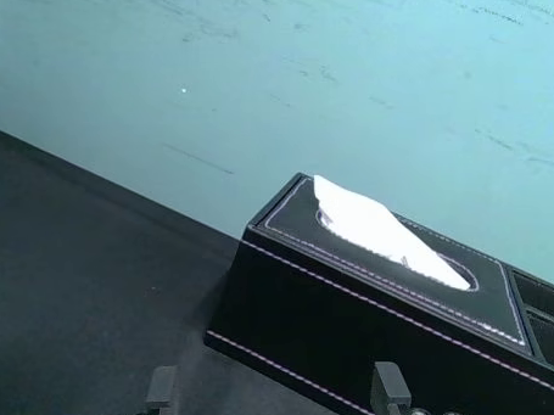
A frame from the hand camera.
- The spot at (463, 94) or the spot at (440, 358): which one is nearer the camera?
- the spot at (440, 358)
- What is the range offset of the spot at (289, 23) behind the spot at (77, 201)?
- 21.1 cm
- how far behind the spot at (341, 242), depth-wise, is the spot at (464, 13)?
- 26.9 cm
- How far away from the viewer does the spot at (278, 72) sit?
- 65.1 cm
